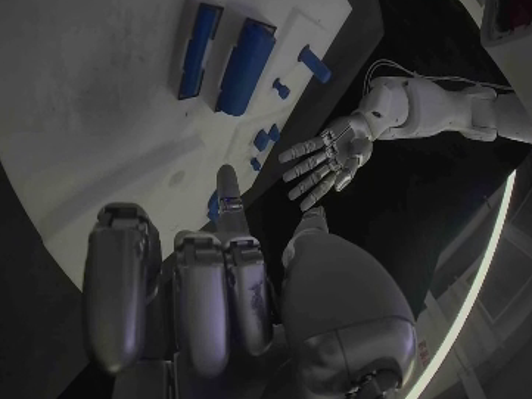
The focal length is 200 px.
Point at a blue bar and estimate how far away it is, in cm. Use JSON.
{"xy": [207, 15], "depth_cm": 9.2}
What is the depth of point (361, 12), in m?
0.29
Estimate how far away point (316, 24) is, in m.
0.20
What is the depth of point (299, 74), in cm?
28.1
